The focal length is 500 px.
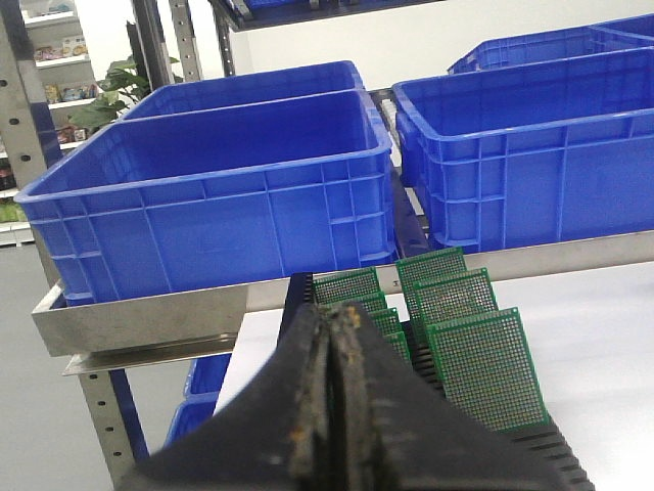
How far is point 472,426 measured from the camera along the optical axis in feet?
0.225

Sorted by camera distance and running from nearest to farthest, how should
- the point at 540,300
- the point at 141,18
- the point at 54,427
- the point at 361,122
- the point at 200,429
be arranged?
the point at 200,429
the point at 540,300
the point at 361,122
the point at 141,18
the point at 54,427

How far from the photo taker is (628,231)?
59.2cm

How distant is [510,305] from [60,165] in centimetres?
57.4

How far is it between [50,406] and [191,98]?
131.3 cm

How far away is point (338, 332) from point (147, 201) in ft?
1.624

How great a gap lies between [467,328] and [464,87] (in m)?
0.570

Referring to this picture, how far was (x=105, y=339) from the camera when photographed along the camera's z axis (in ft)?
2.062

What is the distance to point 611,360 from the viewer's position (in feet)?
1.399

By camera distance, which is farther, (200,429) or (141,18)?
(141,18)

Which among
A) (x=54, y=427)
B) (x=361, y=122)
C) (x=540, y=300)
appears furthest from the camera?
(x=54, y=427)

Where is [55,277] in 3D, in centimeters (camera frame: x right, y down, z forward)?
(-39.1, 7.9, 72.6)

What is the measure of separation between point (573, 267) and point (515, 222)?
0.298 ft

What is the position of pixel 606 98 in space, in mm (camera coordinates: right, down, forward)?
(452, -201, 820)

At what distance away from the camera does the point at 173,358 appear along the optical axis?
25.29 inches

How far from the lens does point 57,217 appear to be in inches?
22.10

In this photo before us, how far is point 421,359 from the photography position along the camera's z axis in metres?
0.418

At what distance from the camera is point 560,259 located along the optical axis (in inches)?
23.33

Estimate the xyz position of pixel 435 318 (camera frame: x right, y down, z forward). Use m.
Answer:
(0.086, 0.076, 0.399)

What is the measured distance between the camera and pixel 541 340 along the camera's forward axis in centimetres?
46.9

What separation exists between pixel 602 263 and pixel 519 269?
0.315 ft

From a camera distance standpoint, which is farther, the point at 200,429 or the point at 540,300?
the point at 540,300

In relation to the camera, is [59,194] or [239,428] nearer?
[239,428]
